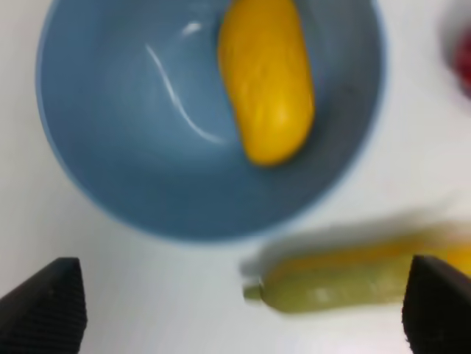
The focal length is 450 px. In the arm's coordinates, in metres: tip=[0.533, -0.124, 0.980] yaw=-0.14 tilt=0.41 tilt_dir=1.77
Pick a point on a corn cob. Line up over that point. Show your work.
Corn cob: at (360, 277)
Spot straight below the gripper: (267, 228)
Offset right in the picture ≈ 0.062 m
Offset up in the picture ≈ -0.040 m
Picture right, in the arm's axes = (cos(yaw), sin(yaw)) = (cos(-0.14), sin(-0.14)) = (0.990, -0.140)
Picture up, in the arm's axes = (-sin(yaw), cos(yaw)) = (0.140, 0.990)
Move = offset right × picture right + offset up × picture up = 0.062 × (0.990, -0.140) + (-0.040) × (0.140, 0.990) = (0.056, -0.048) m
Target = tip + move = (0.533, -0.124) + (0.056, -0.048) = (0.589, -0.172) m
Length of the move = √(0.056² + (-0.048)²) = 0.074 m
Lined up before the move (within 0.02 m)? 0.074 ≥ 0.02, so no
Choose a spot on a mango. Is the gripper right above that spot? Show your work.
Mango: at (267, 77)
Spot straight below the gripper: (267, 228)
Offset right in the picture ≈ -0.002 m
Offset up in the picture ≈ 0.090 m
Picture right, in the arm's axes = (cos(yaw), sin(yaw)) = (cos(-0.14), sin(-0.14)) = (0.990, -0.140)
Picture up, in the arm's axes = (-sin(yaw), cos(yaw)) = (0.140, 0.990)
Move = offset right × picture right + offset up × picture up = -0.002 × (0.990, -0.140) + 0.090 × (0.140, 0.990) = (0.011, 0.089) m
Target = tip + move = (0.533, -0.124) + (0.011, 0.089) = (0.544, -0.035) m
Length of the move = √(0.011² + 0.089²) = 0.090 m
Lined up (within 0.02 m)? 0.090 ≥ 0.02, so no
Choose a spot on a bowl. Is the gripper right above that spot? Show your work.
Bowl: at (104, 147)
Spot straight below the gripper: (267, 228)
Offset right in the picture ≈ -0.112 m
Offset up in the picture ≈ 0.048 m
Picture right, in the arm's axes = (cos(yaw), sin(yaw)) = (cos(-0.14), sin(-0.14)) = (0.990, -0.140)
Picture up, in the arm's axes = (-sin(yaw), cos(yaw)) = (0.140, 0.990)
Move = offset right × picture right + offset up × picture up = -0.112 × (0.990, -0.140) + 0.048 × (0.140, 0.990) = (-0.104, 0.063) m
Target = tip + move = (0.533, -0.124) + (-0.104, 0.063) = (0.429, -0.061) m
Length of the move = √((-0.104)² + 0.063²) = 0.122 m
Lined up (within 0.02 m)? 0.122 ≥ 0.02, so no
